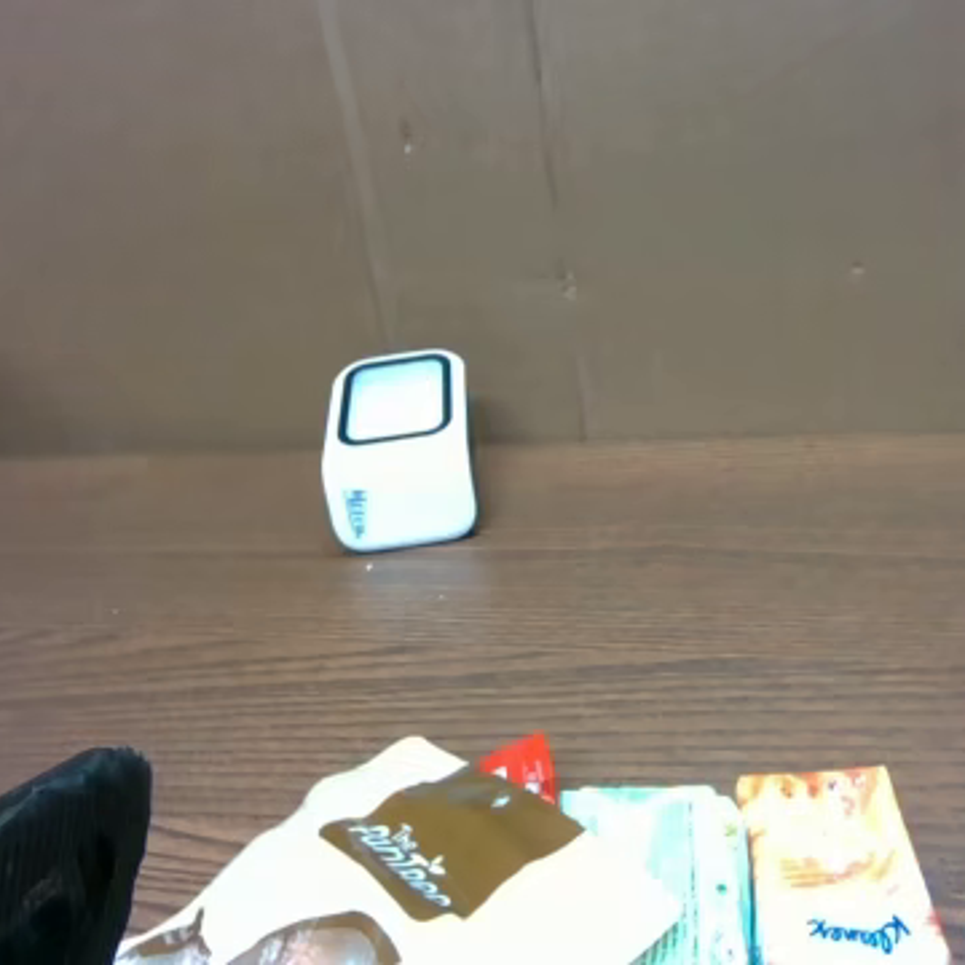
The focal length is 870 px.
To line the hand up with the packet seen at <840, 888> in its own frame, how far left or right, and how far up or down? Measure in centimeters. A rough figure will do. 8 cm right, then 15 cm down
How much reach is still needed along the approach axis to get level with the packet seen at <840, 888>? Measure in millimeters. 113 mm
